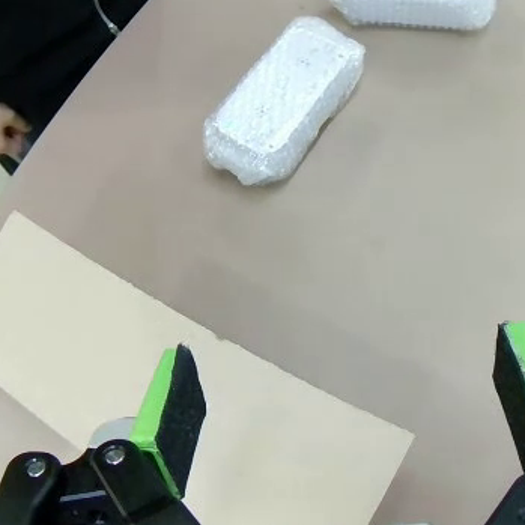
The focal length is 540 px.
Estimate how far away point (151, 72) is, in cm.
56.4
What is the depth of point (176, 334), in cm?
34.6
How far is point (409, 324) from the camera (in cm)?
44.9
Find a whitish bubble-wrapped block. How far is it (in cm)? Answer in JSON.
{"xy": [259, 134], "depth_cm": 46.9}
